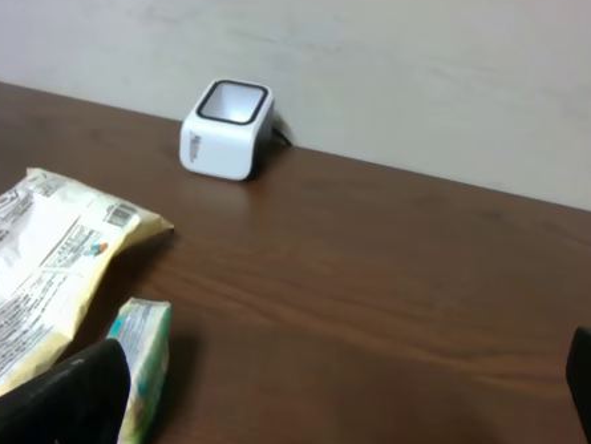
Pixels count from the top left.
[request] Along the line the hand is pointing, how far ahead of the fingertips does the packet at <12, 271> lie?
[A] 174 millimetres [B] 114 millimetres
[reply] A
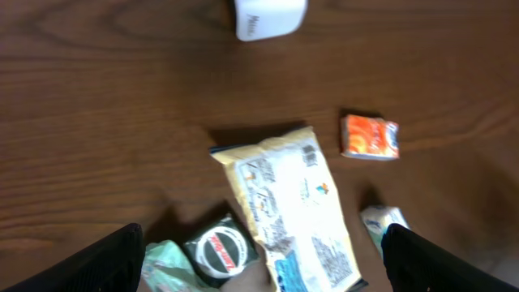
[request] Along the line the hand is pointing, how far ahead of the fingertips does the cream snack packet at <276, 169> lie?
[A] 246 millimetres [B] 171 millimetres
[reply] B
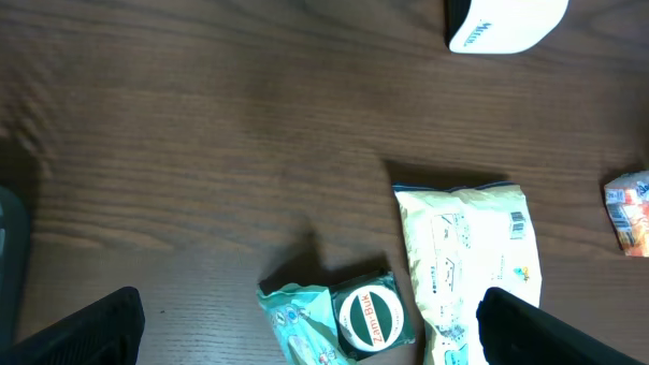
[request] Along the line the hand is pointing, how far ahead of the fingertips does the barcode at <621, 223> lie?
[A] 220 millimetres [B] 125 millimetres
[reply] A
